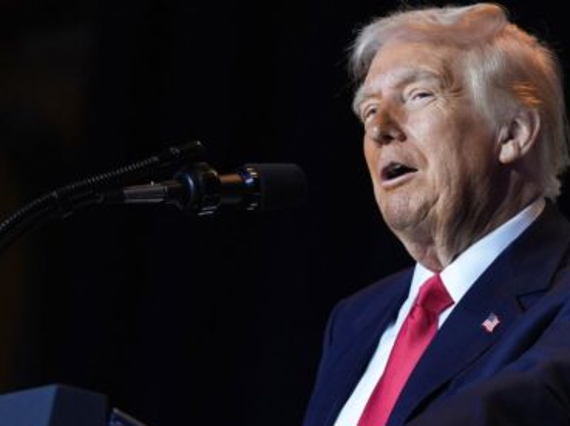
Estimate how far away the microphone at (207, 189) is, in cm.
633.9
